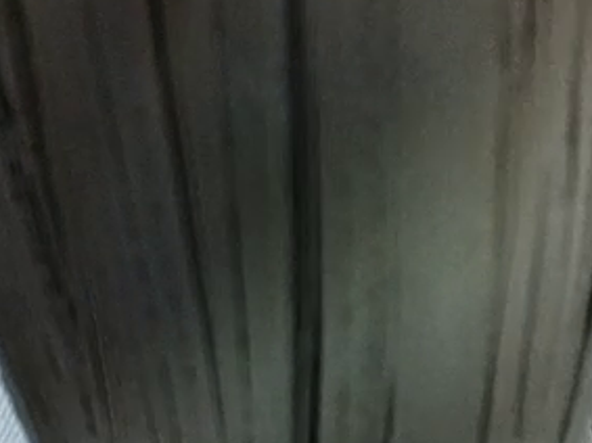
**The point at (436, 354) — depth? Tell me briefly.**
Looks like 0.046 m.

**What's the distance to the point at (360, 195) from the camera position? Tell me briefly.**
About 0.043 m.

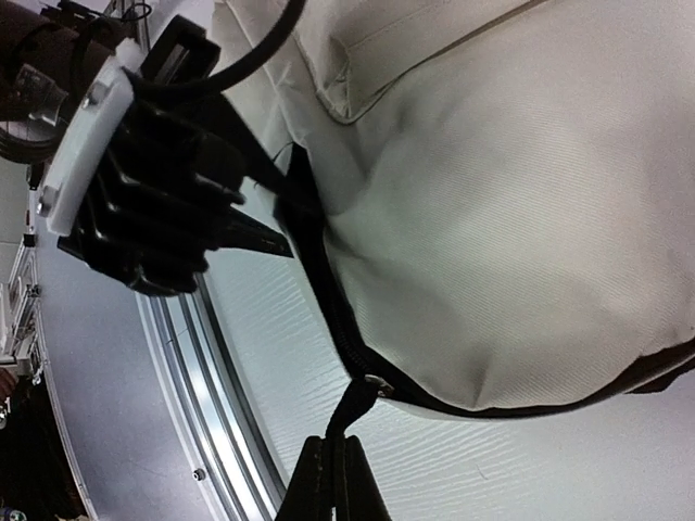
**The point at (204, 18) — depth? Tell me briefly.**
Looks like 0.331 m.

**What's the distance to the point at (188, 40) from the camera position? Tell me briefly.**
About 0.112 m.

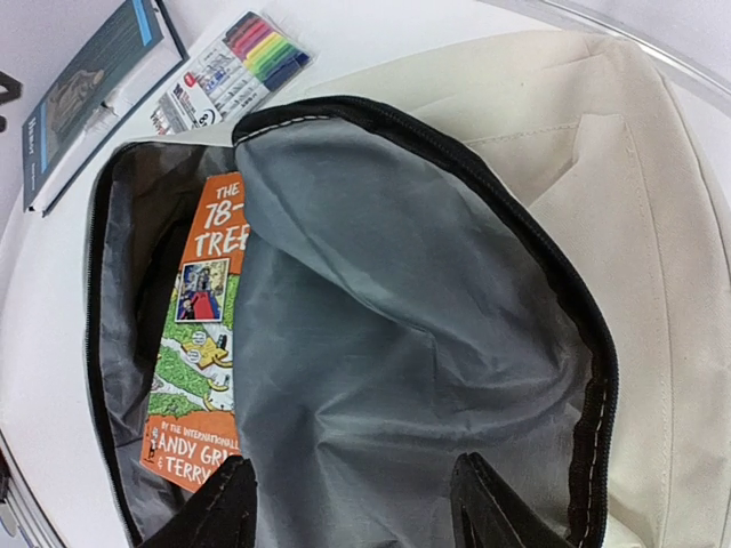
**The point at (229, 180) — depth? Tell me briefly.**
Looks like 0.244 m.

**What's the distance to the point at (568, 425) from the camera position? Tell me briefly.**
About 0.128 m.

